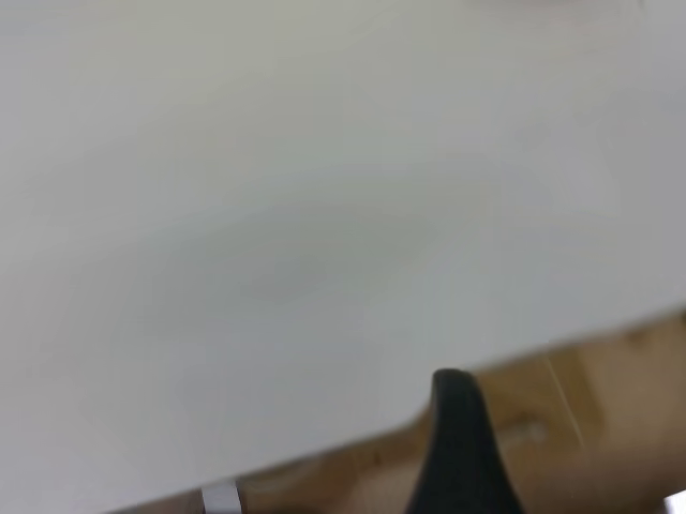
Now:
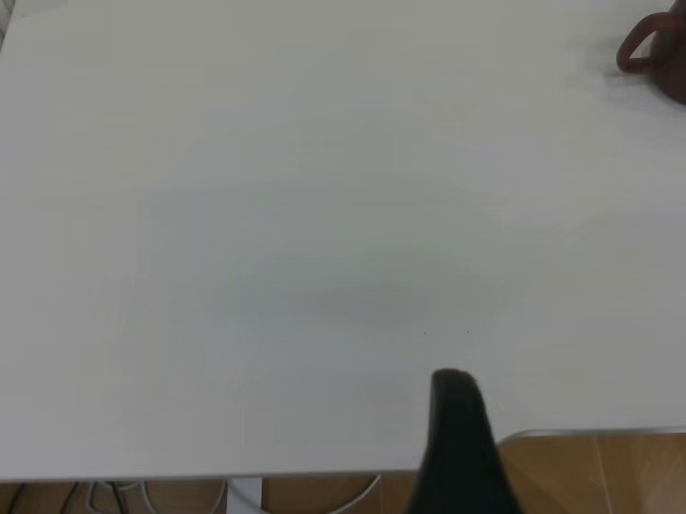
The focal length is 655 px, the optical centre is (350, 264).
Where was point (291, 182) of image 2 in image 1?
[167, 166]
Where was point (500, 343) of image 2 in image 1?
[419, 284]
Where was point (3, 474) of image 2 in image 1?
out of view
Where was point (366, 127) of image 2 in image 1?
[232, 88]
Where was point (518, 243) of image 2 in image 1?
[415, 178]
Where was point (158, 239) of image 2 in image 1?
[37, 262]
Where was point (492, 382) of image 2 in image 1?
[420, 325]
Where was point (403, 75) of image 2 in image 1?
[258, 21]
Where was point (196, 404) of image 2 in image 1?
[126, 426]
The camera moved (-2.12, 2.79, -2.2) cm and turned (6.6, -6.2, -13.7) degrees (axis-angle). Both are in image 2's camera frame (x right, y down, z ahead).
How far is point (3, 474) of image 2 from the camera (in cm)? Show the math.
In image 1: out of view, so can't triangulate
Depth by eye ≈ 45.6 cm
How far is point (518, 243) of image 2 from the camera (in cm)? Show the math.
In image 1: (415, 178)
Lens distortion: small
With the camera's turn undone = (415, 178) rotated by (-6.6, 6.2, 13.7) degrees = (496, 279)
Shift in y = 279 − 243 = 36 px
Pixels from centre = 279 − 264 = 15 px
Depth = (focal length × move down − pixels from centre × move ahead) ÷ shift = (655 × 2.79 − 15 × (-2.2)) ÷ 36 = (1827.45 − (-33)) ÷ 36 = 1860.45 ÷ 36 = 51.7 cm
